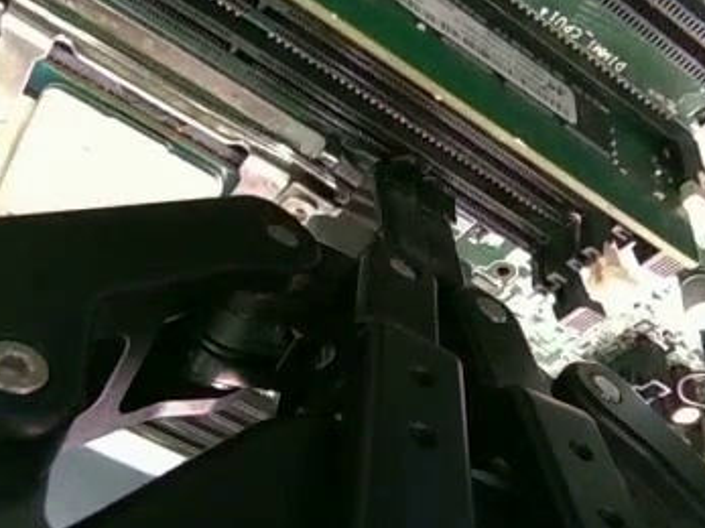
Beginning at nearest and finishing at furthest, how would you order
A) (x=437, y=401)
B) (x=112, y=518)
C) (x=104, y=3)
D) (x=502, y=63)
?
(x=112, y=518), (x=437, y=401), (x=502, y=63), (x=104, y=3)

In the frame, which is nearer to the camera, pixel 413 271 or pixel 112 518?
pixel 112 518

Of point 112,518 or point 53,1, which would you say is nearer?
point 112,518

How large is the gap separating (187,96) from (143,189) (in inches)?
0.86

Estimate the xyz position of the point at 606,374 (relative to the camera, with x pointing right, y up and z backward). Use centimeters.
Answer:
(3.9, -1.7, -12.6)

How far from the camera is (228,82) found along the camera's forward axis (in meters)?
0.147

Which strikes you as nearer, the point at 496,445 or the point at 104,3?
the point at 496,445

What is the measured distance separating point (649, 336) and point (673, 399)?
15mm

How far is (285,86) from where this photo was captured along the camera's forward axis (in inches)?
5.63

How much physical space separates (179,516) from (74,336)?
0.070 ft

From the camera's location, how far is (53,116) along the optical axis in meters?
0.149

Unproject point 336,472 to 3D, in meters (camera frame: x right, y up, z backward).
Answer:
(-0.002, -0.021, -0.081)

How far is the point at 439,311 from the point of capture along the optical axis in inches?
4.93

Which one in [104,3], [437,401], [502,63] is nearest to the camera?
[437,401]

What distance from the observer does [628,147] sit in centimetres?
12.8

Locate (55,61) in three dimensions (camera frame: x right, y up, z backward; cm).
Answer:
(-5.4, 3.7, -14.3)

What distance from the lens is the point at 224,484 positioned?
77 millimetres

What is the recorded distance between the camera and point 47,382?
0.073m

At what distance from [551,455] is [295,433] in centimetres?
2.9

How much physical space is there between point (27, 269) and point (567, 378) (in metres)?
0.079

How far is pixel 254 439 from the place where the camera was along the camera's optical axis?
8.4 centimetres

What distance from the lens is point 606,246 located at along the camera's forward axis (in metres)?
0.147

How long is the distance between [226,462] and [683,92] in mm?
102
